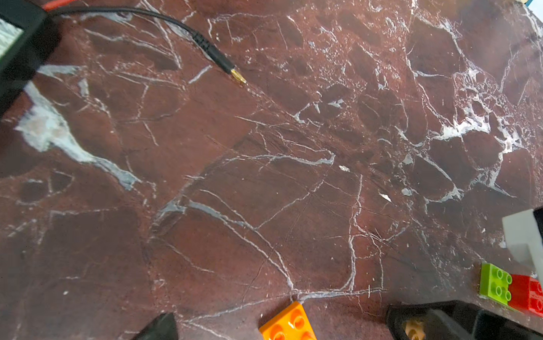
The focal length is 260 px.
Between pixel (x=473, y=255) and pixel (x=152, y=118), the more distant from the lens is pixel (x=473, y=255).
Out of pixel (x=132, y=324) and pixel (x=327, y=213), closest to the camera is pixel (x=132, y=324).
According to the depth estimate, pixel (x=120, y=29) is 18.7 centimetres from the camera.
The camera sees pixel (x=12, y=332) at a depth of 14.0 centimetres.
